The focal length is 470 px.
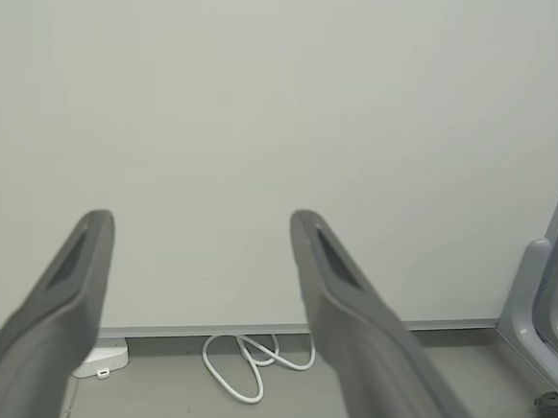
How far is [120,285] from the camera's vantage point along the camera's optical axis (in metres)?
0.688

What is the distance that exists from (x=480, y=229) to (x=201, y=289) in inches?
17.64

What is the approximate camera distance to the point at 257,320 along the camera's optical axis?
778 mm

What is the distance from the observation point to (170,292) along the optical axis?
718 mm

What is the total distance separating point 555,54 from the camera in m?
0.670

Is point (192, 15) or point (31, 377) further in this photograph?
point (192, 15)

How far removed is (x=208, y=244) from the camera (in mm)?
693

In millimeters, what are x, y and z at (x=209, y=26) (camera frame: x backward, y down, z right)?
(-555, -223, -83)

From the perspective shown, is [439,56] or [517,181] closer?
[439,56]

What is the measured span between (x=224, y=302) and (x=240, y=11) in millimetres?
434

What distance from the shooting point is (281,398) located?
757 millimetres

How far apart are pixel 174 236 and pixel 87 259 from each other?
0.597 metres

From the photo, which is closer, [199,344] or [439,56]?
[439,56]

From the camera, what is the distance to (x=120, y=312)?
2.348ft

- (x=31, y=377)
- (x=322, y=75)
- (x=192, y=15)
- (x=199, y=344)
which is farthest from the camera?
(x=199, y=344)

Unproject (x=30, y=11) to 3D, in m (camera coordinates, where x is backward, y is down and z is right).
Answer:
(-0.502, -0.231, -0.288)

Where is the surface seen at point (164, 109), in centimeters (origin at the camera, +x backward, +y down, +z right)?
(-58.8, -12.9, -14.6)

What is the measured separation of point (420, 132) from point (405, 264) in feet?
0.723

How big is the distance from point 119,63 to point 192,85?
0.094 metres

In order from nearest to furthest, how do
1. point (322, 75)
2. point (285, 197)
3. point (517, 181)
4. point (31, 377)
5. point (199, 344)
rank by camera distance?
1. point (31, 377)
2. point (322, 75)
3. point (285, 197)
4. point (517, 181)
5. point (199, 344)

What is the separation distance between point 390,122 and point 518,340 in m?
0.468

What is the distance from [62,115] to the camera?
1.846 feet

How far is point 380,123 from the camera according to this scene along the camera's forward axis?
2.171ft
